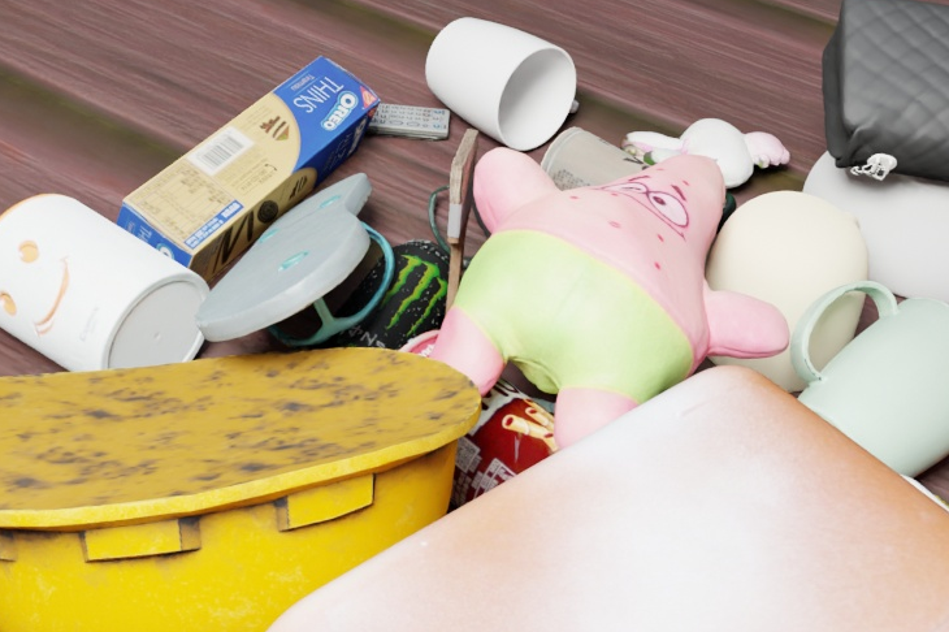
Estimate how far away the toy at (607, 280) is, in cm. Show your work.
Opposite edges: (428, 336), (788, 334)
Physical size ~ 19.3 cm
Apparent size = sqrt((788 - 428)**2 + (336 - 334)**2) = 360 px
Focal length ~ 1190 px
Distance = focal length * physical size / apparent size = 1190 * 19.3 / 360 = 63.8 cm
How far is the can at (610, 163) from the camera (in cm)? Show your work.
Opposite edges: (546, 149), (721, 226)
Physical size ~ 13.0 cm
Apparent size = sqrt((721 - 546)**2 + (226 - 149)**2) = 191 px
Distance = focal length * physical size / apparent size = 1190 * 13.0 / 191 = 81.0 cm
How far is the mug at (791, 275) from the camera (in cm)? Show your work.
Opposite edges: (791, 190), (792, 393)
Physical size ~ 12.4 cm
Apparent size = sqrt((792 - 791)**2 + (393 - 190)**2) = 203 px
Distance = focal length * physical size / apparent size = 1190 * 12.4 / 203 = 72.7 cm
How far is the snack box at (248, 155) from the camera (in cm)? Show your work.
Opposite edges: (156, 248), (350, 72)
Physical size ~ 17.2 cm
Apparent size = sqrt((350 - 156)**2 + (248 - 72)**2) = 262 px
Distance = focal length * physical size / apparent size = 1190 * 17.2 / 262 = 78.1 cm
